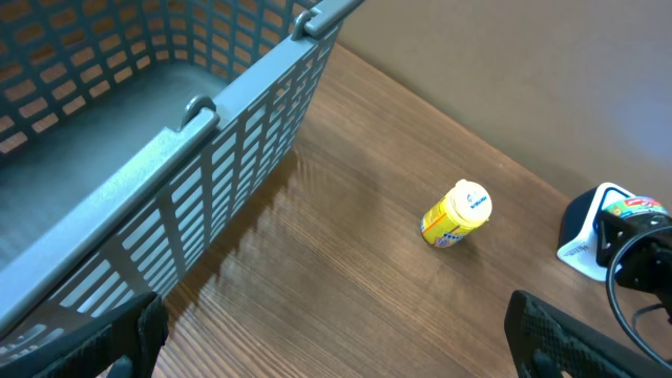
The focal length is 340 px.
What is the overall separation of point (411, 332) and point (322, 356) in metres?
0.11

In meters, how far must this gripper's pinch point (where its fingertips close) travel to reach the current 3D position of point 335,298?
0.33

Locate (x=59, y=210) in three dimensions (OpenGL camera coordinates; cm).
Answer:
(-29.6, -2.2, -35.8)

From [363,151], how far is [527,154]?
1.039 feet

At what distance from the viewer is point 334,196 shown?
1.585 ft

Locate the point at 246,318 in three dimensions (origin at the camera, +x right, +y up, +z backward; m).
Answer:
(-0.099, -0.142, -0.372)

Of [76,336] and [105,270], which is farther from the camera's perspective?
[105,270]

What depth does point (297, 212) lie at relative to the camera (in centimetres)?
45.5

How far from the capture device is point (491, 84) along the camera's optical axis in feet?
1.89

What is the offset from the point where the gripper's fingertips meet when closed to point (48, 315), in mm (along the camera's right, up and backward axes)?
(-130, -24, -58)

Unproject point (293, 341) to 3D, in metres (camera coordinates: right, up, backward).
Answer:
(-0.048, -0.167, -0.372)

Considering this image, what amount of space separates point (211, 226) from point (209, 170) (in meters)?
0.11

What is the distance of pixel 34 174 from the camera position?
36.7 centimetres

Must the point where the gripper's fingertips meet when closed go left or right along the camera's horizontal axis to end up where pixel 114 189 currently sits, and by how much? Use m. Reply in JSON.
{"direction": "left", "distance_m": 0.083}

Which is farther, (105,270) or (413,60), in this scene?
(413,60)

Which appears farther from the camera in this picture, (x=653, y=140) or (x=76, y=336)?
(x=653, y=140)

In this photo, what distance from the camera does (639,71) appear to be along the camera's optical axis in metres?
0.46

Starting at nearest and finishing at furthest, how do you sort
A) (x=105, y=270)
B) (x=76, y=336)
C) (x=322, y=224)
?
(x=76, y=336), (x=105, y=270), (x=322, y=224)

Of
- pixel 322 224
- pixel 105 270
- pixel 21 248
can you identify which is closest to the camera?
pixel 105 270

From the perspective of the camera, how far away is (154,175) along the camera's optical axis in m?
0.14

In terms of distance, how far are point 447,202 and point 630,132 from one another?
335mm

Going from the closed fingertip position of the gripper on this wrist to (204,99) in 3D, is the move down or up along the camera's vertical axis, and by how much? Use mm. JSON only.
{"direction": "up", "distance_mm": 75}

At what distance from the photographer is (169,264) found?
0.883 feet

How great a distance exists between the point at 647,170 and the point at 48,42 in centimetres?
81.4

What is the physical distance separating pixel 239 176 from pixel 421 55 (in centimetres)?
45.3

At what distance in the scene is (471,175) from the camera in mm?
575

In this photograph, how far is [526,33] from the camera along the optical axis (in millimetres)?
502
